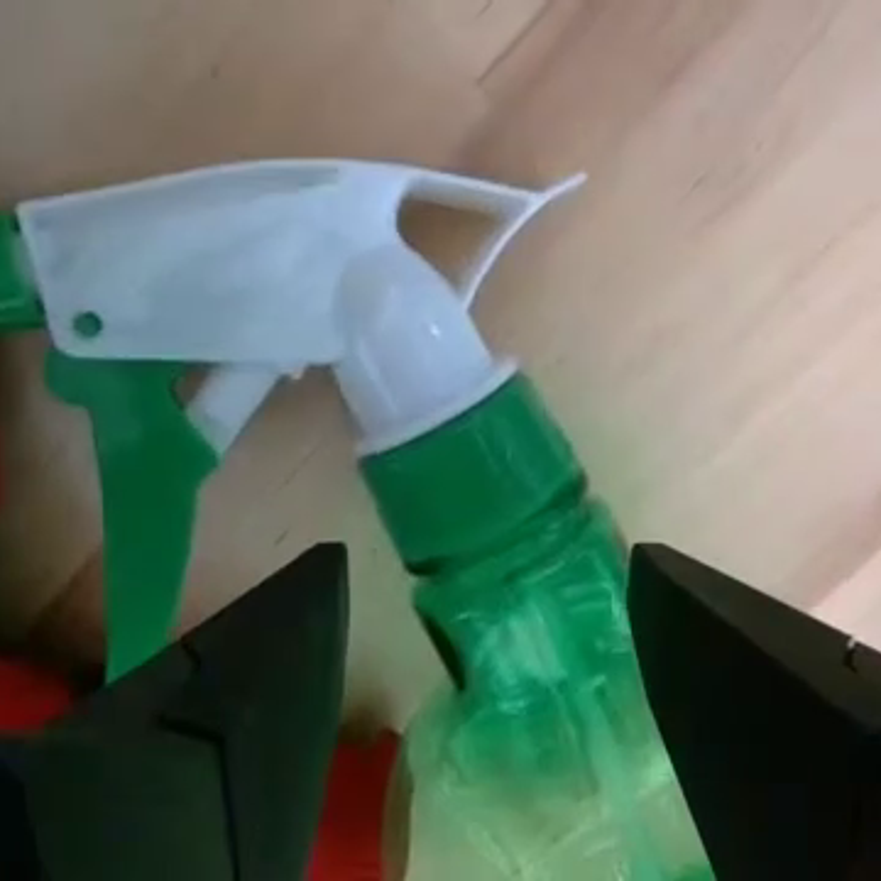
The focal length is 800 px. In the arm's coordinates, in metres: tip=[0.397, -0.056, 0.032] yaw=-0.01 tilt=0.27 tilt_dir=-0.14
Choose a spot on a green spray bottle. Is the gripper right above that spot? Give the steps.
Green spray bottle: at (527, 649)
Where the gripper would land: (495, 586)
Gap right in the picture ≈ 0.003 m
Gap up in the picture ≈ -0.007 m
Picture right, in the arm's axes = (cos(yaw), sin(yaw)) = (cos(-0.01), sin(-0.01)) = (1.000, -0.010)
Picture up, in the arm's axes = (-sin(yaw), cos(yaw)) = (0.010, 1.000)
Move = gap right * picture right + gap up * picture up = 0.003 * (1.000, -0.010) + (-0.007) * (0.010, 1.000) = (0.003, -0.007) m
Target = tip + move = (0.397, -0.056) + (0.003, -0.007) = (0.400, -0.063) m
Length of the move = sqrt(0.003^2 + (-0.007)^2) = 0.008 m
Lined up (within 0.02 m)? 0.008 < 0.02, so yes
